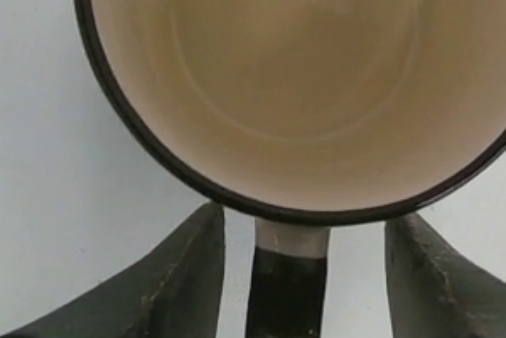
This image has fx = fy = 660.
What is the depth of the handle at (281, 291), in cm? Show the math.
Physical span ≈ 1.4 cm
Edges: (249, 288), (323, 296)
Span in pixels = √((323 - 249)² + (296 - 288)²) = 74 px
Depth = focal length · physical span / span in pixels = 660 · 1.4 / 74 = 12.5 cm
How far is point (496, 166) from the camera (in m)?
0.21
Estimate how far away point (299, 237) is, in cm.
12.2
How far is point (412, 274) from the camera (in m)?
0.11
